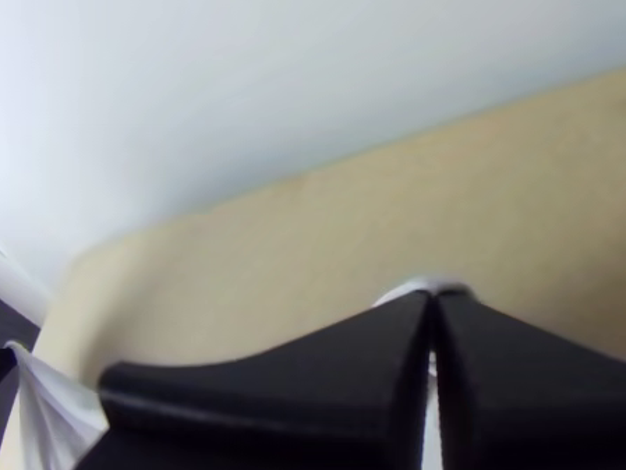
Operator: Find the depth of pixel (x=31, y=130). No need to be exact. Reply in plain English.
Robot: It's about 0.55 m away.
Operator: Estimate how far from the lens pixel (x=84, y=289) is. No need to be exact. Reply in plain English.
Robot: About 0.69 m from the camera.
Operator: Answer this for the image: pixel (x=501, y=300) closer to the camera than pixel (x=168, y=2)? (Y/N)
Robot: Y
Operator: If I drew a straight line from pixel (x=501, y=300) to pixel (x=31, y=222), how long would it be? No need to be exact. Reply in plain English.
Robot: Approximately 0.82 m.
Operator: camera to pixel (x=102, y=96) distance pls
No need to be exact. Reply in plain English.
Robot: That's 0.47 m.
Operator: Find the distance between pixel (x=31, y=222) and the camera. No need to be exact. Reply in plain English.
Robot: Looks like 0.77 m.
